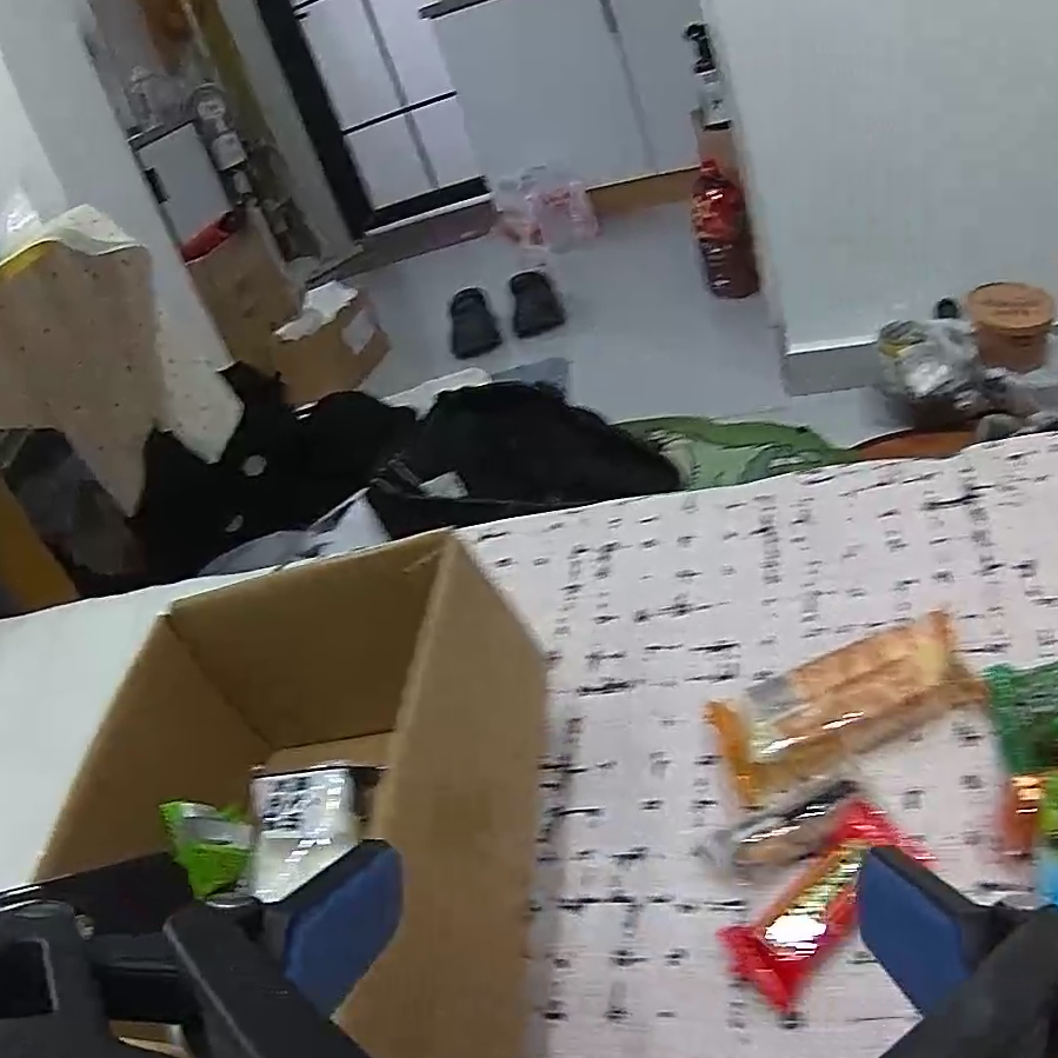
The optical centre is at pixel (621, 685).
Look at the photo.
What are the coordinates, in m, of the red bar in a camera-centered frame with axes x right, y down, z forward?
[0.057, 0.085, 0.265]
Taking the camera as the origin, where is the orange cracker packet? Express it as x, y, z in m along x right, y down, z forward.
[0.081, 0.020, 0.311]
